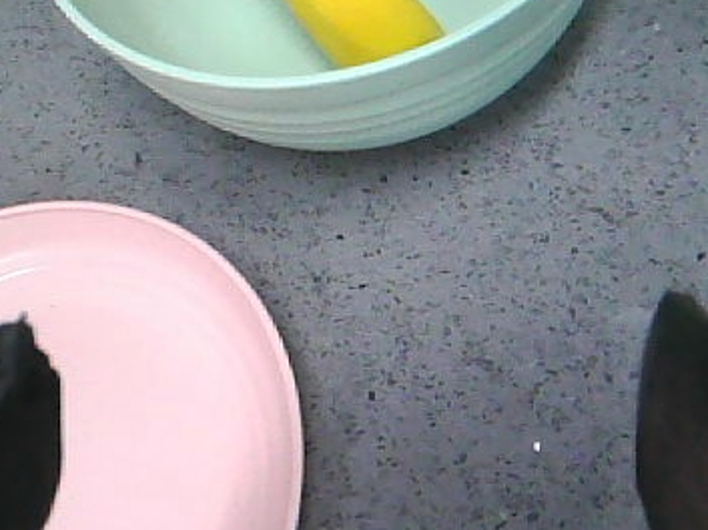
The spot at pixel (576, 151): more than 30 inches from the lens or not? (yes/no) No
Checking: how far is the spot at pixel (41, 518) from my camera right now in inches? 4.2 inches
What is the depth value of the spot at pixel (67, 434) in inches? 13.1 inches
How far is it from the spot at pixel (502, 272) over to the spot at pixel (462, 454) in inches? 2.4 inches
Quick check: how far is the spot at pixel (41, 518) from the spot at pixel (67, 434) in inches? 9.2 inches
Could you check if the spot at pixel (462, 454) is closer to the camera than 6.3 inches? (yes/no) No
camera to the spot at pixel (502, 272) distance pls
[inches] 12.9 inches
